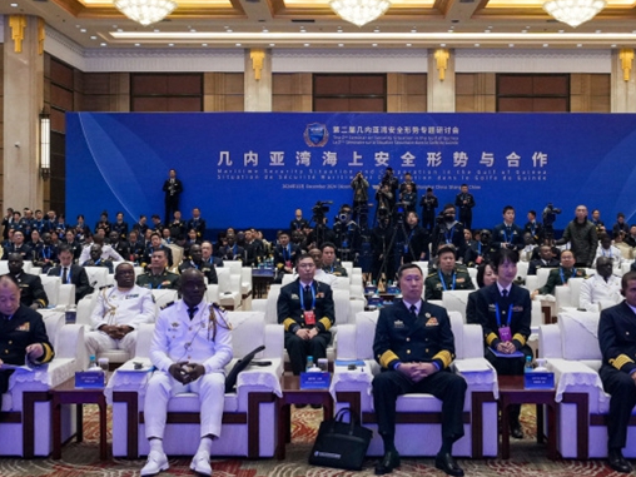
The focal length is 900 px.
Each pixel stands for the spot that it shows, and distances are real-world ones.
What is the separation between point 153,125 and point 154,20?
2.50 m

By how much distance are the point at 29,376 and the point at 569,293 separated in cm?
506

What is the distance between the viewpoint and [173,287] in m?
8.80

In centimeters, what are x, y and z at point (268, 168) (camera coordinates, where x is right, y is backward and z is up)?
(-98, -1846, 144)

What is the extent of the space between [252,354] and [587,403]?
6.42 feet

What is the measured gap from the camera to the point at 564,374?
499 cm

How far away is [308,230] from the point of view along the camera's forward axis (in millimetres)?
16212

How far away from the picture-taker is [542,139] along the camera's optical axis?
59.3ft

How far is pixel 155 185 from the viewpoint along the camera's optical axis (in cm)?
1857

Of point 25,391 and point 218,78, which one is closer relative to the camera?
point 25,391

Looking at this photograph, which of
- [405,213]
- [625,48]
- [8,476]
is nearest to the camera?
[8,476]

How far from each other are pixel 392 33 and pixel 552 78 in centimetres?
469

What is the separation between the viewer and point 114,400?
5.29 m

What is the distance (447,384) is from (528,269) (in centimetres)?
690

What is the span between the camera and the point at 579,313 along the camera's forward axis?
5827 millimetres

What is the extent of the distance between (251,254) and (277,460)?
819 cm

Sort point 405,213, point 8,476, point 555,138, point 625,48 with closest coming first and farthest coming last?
point 8,476 < point 405,213 < point 555,138 < point 625,48

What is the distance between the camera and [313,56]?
22.7 m

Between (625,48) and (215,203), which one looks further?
(625,48)

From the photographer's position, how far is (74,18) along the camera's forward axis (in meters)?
19.2

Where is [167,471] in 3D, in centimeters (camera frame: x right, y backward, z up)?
(-80, -503, -124)

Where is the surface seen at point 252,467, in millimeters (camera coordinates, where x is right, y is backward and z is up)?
(-346, -5066, -1243)

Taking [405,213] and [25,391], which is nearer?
[25,391]
